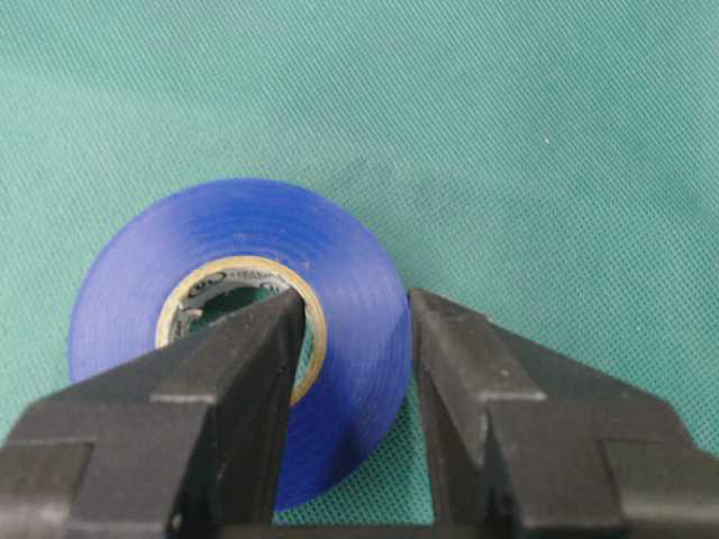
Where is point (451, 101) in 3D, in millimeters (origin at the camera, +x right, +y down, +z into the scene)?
(24, -44, 178)

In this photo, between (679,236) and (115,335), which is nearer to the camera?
(115,335)

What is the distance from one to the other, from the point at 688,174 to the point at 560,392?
11.5 cm

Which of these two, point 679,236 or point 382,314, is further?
point 679,236

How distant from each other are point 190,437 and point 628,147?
14.2cm

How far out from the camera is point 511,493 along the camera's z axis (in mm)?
69

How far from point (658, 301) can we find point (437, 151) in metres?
0.063

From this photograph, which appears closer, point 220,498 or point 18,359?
point 220,498

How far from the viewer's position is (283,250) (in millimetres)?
143

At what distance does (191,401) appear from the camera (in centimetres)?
8.2

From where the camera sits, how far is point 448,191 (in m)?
0.174

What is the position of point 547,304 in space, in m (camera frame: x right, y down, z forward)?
(0.045, 0.006, 0.170)

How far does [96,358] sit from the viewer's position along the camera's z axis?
0.451 feet

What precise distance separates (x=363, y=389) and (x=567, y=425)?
0.058 meters

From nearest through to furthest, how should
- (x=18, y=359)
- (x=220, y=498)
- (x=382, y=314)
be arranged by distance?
(x=220, y=498) → (x=382, y=314) → (x=18, y=359)

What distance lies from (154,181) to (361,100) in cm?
5.3

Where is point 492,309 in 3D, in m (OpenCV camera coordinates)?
(0.032, 0.007, 0.169)

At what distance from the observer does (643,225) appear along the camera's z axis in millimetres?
175

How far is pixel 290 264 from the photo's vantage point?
14.2 centimetres

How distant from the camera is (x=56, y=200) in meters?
0.168

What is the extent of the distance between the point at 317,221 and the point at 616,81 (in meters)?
0.090

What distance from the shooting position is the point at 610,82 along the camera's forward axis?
18.2cm

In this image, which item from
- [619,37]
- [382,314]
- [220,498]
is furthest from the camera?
[619,37]
